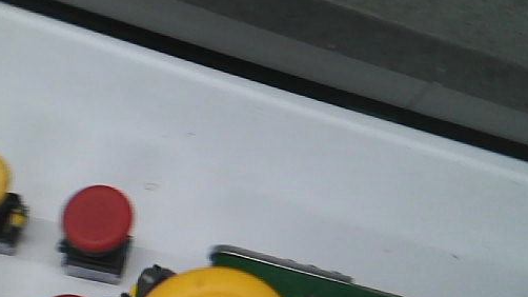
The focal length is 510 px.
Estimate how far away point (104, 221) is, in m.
0.27
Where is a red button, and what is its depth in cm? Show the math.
Location: (99, 213)
Opposite edges: (63, 219), (132, 219)
Span in the image = 132 - 63 = 69 px
Actual span ≈ 3.5 cm
Distance from the camera = focal length × actual span / span in the image = 510 × 3.5 / 69 = 25.9 cm
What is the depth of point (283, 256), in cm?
36.5
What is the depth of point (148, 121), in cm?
38.8
